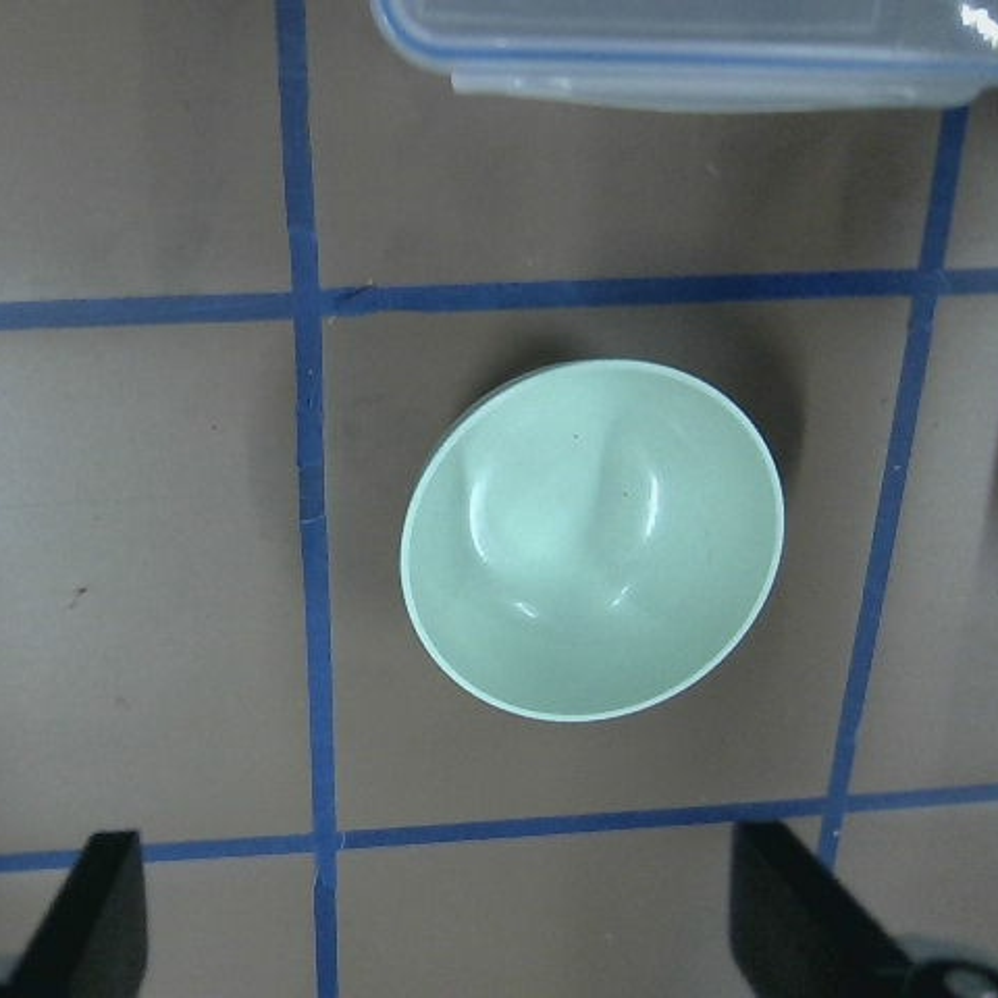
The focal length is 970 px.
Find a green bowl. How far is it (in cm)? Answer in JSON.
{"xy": [593, 535], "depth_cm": 38.8}
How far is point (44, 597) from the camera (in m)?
0.385
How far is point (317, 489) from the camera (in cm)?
37.8
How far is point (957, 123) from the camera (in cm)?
34.8
